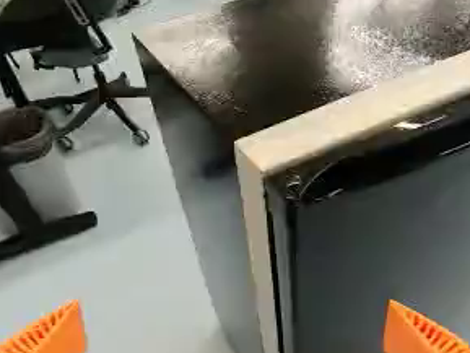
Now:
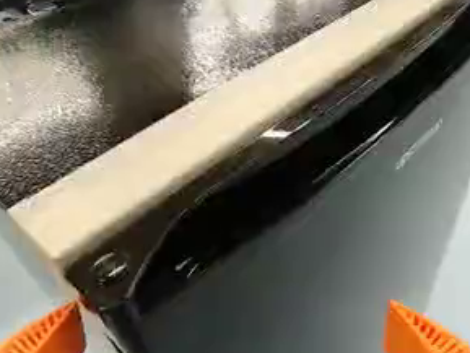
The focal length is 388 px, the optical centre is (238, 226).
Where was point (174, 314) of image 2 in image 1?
[314, 216]
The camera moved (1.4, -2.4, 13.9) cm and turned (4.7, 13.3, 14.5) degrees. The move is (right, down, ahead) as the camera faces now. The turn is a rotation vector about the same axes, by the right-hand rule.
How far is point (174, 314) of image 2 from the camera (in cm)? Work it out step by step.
Same point in image 1: (314, 216)
Lens distortion: small
Without the rotation = (314, 216) rotated by (-4.7, -13.3, -14.5) degrees = (223, 240)
Parallax in y = 240 - 314 = -74 px
Pixels from centre = 240 - 226 = 14 px
Depth = (focal length * move down - pixels from centre * move ahead) / parallax = (388 * (-2.4) - 14 * 13.9) / (-74) = (-931.2 - 194.6) / (-74) = -1125.8 / (-74) = 15.2 cm
